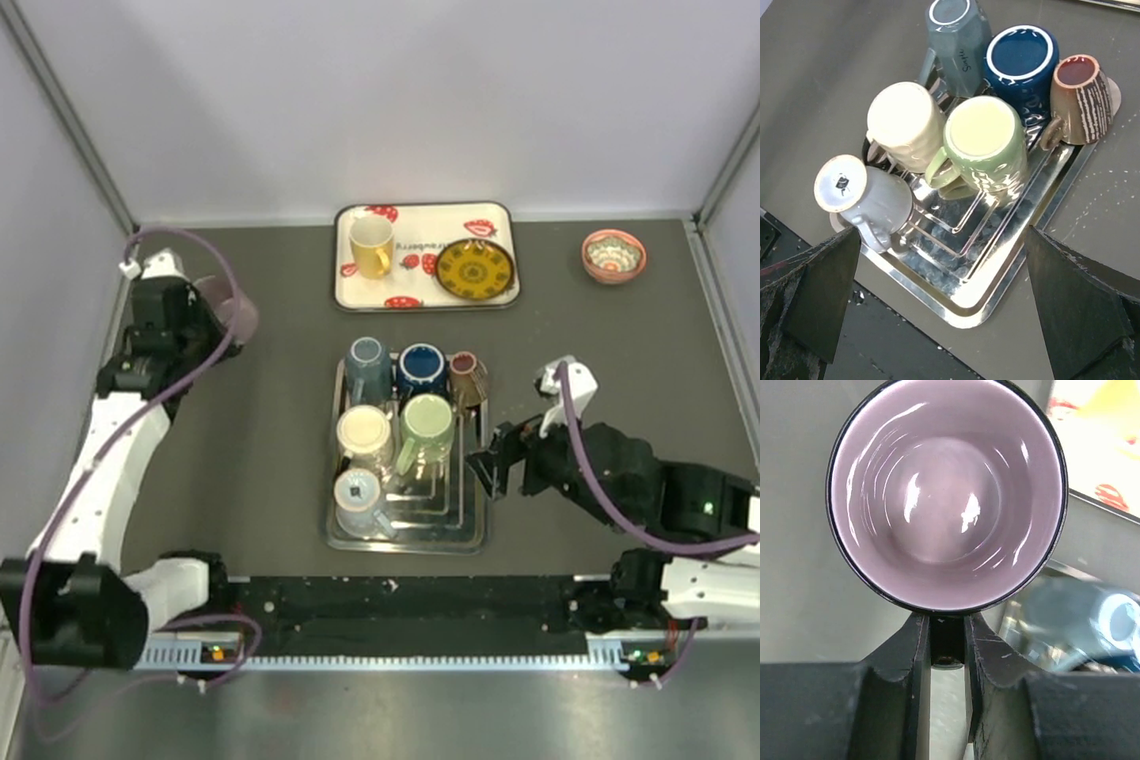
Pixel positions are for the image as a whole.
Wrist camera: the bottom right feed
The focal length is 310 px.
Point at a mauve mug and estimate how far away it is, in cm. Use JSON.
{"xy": [947, 491], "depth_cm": 13.8}
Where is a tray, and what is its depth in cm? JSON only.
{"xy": [1085, 452], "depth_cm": 40.3}
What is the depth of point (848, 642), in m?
0.314
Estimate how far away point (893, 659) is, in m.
0.081
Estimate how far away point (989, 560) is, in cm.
13.4
